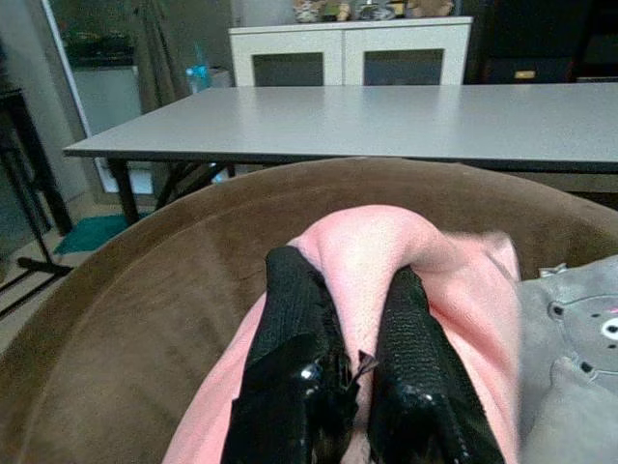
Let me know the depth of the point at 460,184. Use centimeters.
Maybe 53.7 centimeters.

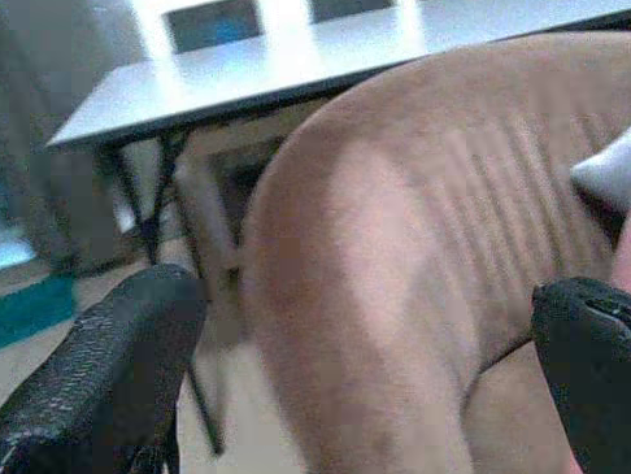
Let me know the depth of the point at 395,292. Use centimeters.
Maybe 50.0 centimeters.

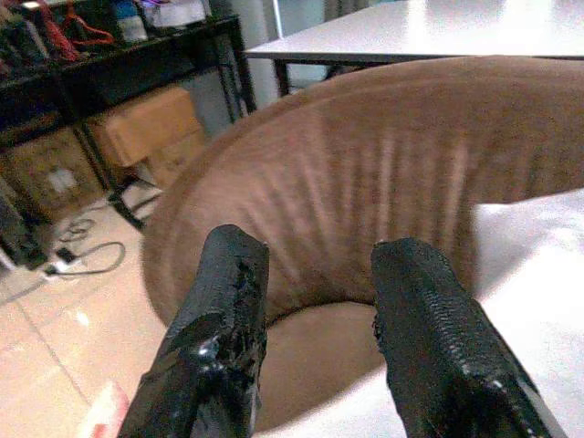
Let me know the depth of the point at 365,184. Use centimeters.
Maybe 56.6 centimeters.

